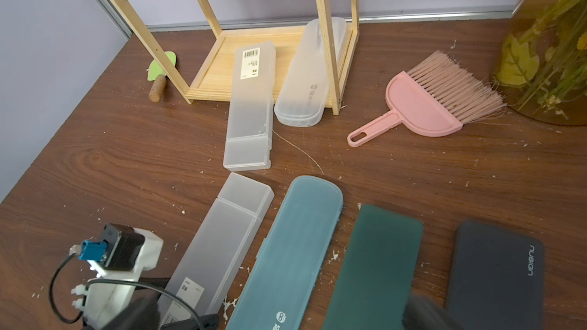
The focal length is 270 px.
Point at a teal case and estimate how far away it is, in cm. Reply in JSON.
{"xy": [265, 321], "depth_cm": 29.9}
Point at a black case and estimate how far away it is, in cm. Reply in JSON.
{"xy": [494, 301], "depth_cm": 24.5}
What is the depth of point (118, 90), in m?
0.69
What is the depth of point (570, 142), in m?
0.31
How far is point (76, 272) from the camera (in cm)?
43.3
